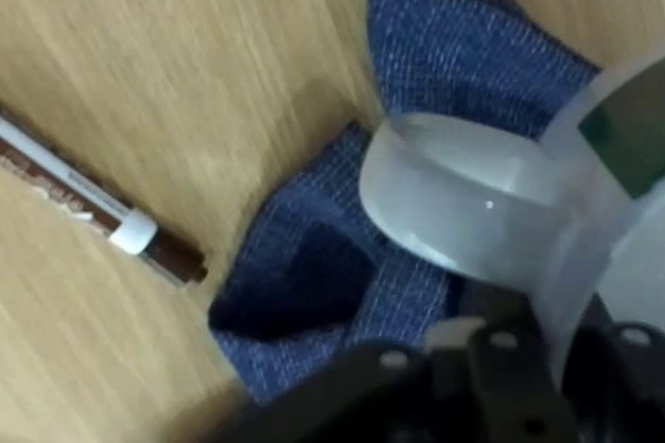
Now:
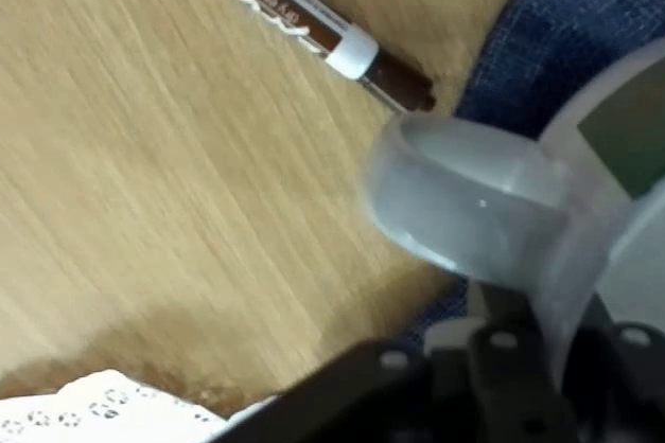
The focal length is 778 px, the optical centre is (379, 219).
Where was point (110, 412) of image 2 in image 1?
out of view
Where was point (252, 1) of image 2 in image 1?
[42, 191]
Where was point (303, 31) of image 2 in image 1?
[87, 216]
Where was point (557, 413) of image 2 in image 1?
on the gripper
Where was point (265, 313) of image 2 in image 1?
[58, 441]
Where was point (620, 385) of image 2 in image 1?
on the gripper
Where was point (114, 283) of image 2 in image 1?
out of view
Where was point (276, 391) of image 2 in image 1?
out of view
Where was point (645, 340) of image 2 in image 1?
on the gripper
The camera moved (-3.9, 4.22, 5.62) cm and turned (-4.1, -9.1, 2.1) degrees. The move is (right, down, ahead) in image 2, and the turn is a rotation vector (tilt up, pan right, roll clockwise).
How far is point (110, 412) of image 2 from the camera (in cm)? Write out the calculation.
Match in image 1: out of view, so can't triangulate
Depth ≈ 38.0 cm
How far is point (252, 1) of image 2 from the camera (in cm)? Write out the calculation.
Match in image 1: (42, 191)
Lens distortion: small
With the camera's turn undone = (42, 191) rotated by (4.1, 9.1, -2.1) degrees = (178, 148)
Parallax in y = 148 - 1 = 147 px
Pixels from centre = 148 - 219 = -71 px
Depth = (focal length × move down - pixels from centre × move ahead) / parallax = (778 × 4.22 - (-71) × 5.62) / 147 = (3283.16 - (-399.02)) / 147 = 3682.18 / 147 = 25.0 cm
